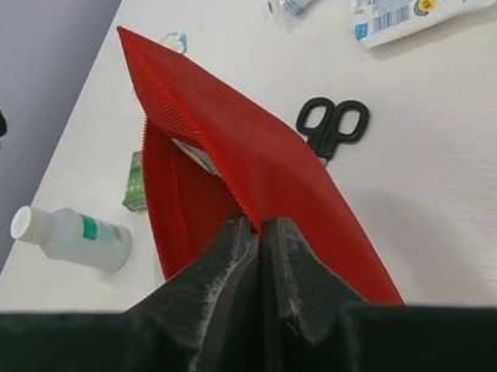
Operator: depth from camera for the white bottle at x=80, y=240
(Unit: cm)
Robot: 44.7 cm.
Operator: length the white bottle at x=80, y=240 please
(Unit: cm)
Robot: 10.4 cm.
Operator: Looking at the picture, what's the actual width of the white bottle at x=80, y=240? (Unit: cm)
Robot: 4.1 cm.
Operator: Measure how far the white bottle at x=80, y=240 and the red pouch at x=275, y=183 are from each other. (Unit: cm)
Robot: 33.3 cm.
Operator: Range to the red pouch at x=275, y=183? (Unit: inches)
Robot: 6.5 in.
